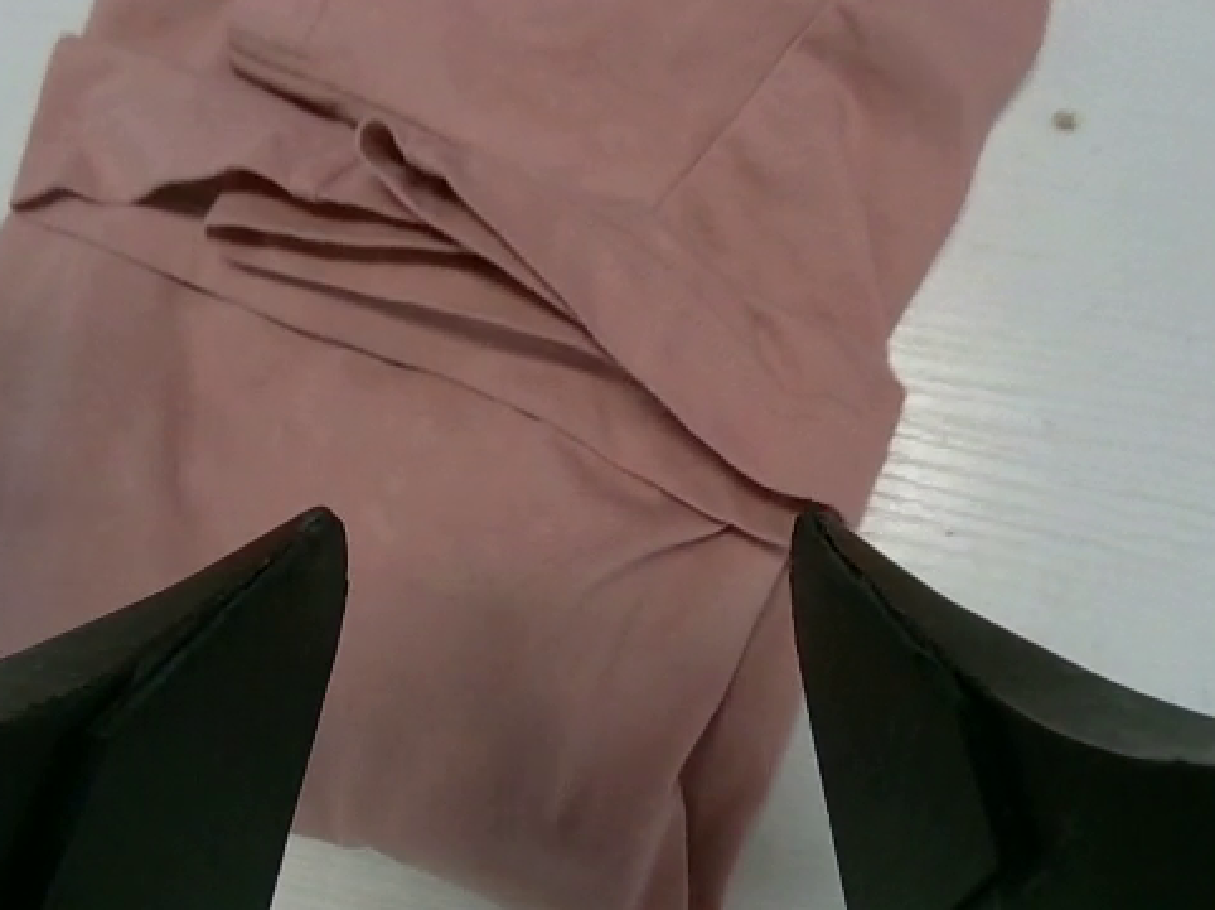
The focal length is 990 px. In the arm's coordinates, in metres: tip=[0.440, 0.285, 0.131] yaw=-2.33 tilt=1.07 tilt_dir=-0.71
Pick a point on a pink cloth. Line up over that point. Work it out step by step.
Pink cloth: pixel (497, 170)
Going straight down, the gripper lands at: (619, 562)
Error right in the picture ≈ -0.027 m
Error up in the picture ≈ 0.091 m
Picture right, in the arm's axes = (cos(yaw), sin(yaw)) = (cos(-2.33), sin(-2.33)) = (-0.688, -0.725)
Picture up, in the arm's axes = (-sin(yaw), cos(yaw)) = (0.725, -0.688)
Move = error right · picture right + error up · picture up = -0.027 · (-0.688, -0.725) + 0.091 · (0.725, -0.688) = (0.085, -0.043) m
Target = tip + move = (0.440, 0.285) + (0.085, -0.043) = (0.525, 0.242) m
Distance to move = √(0.085² + (-0.043)²) = 0.095 m
Lined up to begin with (within 0.02 m)? 0.095 ≥ 0.02, so no
